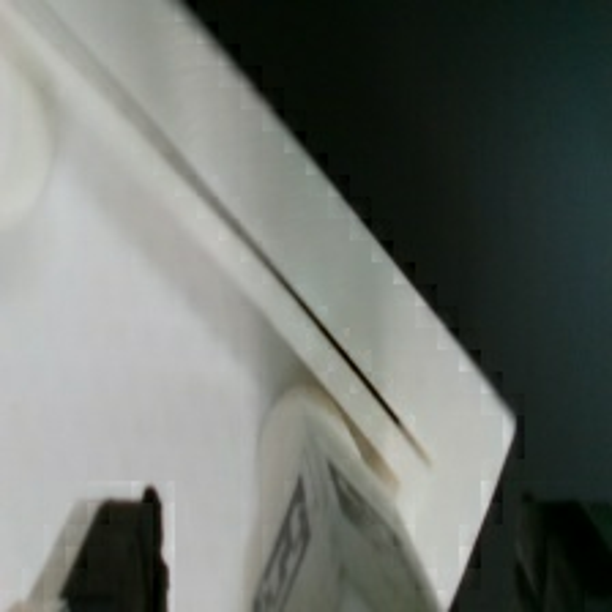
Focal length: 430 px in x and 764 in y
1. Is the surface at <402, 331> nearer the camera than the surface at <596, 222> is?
Yep.
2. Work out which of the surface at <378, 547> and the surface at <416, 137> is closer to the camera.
The surface at <378, 547>.
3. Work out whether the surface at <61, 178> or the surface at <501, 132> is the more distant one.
The surface at <501, 132>.
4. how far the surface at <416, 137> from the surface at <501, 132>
32 mm.
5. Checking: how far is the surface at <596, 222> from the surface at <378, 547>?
131 mm.
